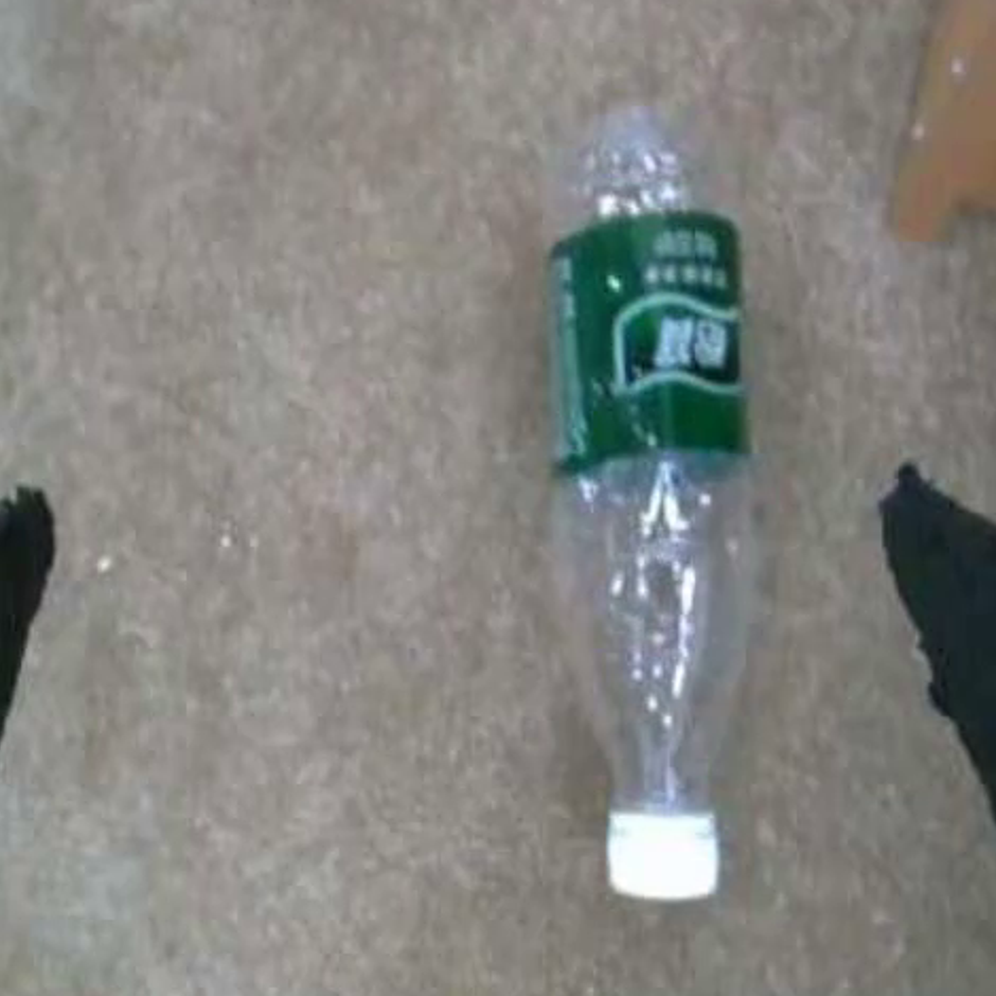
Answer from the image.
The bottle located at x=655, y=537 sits 30.9 cm from the camera.
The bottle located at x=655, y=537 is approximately 6.0 cm in width.
